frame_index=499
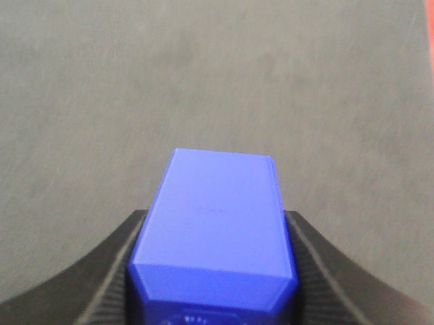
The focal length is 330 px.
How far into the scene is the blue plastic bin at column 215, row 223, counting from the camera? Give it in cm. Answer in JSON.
{"value_cm": 10.5}

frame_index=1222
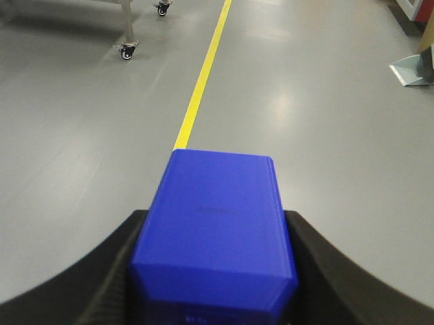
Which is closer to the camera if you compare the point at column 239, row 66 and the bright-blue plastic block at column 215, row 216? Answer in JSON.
{"value": "bright-blue plastic block at column 215, row 216"}

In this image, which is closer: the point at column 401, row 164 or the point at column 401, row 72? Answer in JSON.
{"value": "point at column 401, row 164"}

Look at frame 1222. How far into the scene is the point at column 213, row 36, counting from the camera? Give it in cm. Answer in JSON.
{"value_cm": 251.1}

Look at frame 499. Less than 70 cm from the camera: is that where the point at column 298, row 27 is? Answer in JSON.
{"value": true}

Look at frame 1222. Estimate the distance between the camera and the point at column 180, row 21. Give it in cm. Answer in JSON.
{"value_cm": 265.1}

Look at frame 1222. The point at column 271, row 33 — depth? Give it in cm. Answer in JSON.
{"value_cm": 262.0}

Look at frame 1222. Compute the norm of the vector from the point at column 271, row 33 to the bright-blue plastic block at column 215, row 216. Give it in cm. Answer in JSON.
{"value_cm": 271.4}

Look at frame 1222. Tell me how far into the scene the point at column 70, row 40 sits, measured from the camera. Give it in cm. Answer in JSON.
{"value_cm": 229.3}

